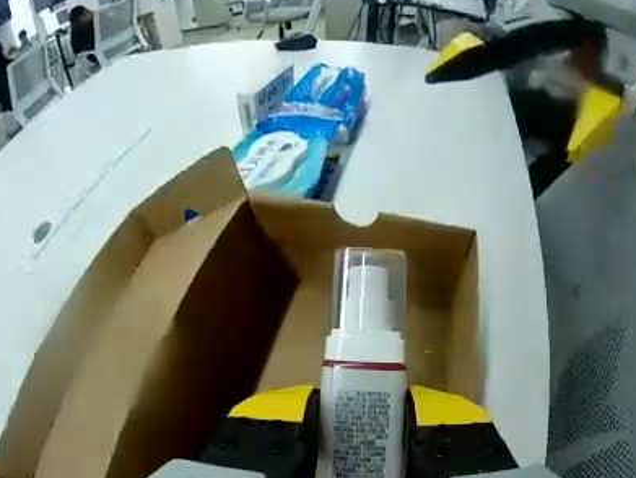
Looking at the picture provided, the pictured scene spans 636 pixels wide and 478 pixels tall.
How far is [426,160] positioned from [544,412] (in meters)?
0.301

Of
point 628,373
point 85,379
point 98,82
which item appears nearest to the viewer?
point 628,373

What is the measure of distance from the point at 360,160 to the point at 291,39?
486 millimetres

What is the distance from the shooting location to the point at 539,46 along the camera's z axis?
0.171 metres

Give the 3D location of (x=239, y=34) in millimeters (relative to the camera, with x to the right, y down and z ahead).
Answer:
(-972, -2321, 3381)

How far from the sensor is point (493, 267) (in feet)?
0.912

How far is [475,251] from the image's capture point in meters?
0.182

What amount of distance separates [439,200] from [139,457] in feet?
1.111

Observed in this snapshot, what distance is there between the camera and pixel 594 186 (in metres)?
0.258

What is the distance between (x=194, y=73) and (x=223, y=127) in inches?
11.91

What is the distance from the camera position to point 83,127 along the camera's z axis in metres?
0.565

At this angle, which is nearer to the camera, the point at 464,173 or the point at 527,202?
the point at 527,202

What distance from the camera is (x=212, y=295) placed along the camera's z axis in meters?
0.203

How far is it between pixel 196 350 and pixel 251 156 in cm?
21.9

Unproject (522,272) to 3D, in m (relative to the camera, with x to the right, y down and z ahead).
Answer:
(0.184, 0.032, 0.270)

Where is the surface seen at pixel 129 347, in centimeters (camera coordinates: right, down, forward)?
(-12.0, 6.7, 18.4)

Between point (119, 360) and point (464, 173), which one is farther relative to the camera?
point (464, 173)

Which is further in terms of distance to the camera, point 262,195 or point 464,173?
point 464,173

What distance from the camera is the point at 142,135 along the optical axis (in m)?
0.491

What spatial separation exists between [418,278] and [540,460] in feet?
0.549

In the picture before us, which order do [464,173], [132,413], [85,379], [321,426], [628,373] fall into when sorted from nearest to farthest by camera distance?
1. [321,426]
2. [132,413]
3. [628,373]
4. [85,379]
5. [464,173]

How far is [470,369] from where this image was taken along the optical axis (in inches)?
5.78

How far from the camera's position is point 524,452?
0.171 m
